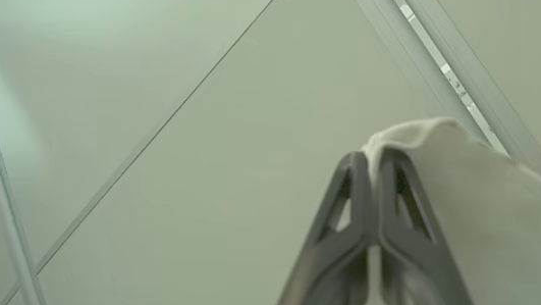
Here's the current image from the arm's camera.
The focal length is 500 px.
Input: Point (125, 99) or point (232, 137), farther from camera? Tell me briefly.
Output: Comparing point (125, 99) with point (232, 137), the object at greater depth is point (125, 99).
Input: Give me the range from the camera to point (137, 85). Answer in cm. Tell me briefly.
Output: Point (137, 85) sits 75.0 centimetres from the camera.
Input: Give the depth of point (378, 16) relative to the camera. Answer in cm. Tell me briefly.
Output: The range from the camera to point (378, 16) is 50.6 centimetres.
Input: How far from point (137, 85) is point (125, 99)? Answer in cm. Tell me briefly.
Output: The actual distance between point (125, 99) and point (137, 85) is close to 3.3 centimetres.
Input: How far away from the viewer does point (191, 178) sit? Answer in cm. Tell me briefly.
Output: The depth of point (191, 178) is 69.2 centimetres.
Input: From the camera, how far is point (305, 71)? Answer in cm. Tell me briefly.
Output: In this image, the depth of point (305, 71) is roughly 56.8 centimetres.
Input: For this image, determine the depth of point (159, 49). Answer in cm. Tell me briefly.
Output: In this image, the depth of point (159, 49) is roughly 71.6 centimetres.
